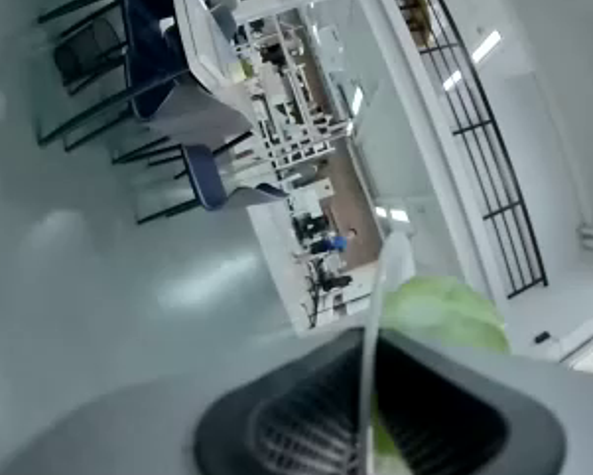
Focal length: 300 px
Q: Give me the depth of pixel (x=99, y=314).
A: It's about 1.21 m away.
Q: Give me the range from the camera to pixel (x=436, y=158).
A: Around 3.49 m.
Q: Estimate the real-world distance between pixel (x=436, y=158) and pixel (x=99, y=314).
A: About 3.76 m, straight-line.
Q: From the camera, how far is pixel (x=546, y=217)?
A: 3.65 m.
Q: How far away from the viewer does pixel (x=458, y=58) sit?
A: Roughly 3.51 m from the viewpoint.
